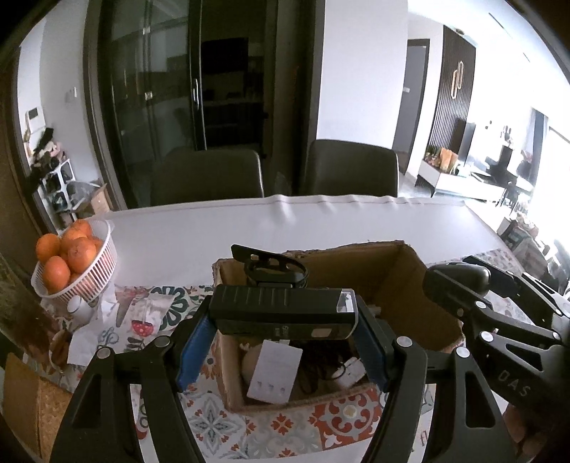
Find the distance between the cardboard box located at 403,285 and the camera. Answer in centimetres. 26.1cm.
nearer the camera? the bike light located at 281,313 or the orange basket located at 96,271 The bike light.
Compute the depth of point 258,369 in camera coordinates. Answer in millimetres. 218mm.
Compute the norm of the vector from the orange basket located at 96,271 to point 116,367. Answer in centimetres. 39.9cm.
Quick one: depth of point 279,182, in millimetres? 1731mm.
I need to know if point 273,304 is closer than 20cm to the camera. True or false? True.
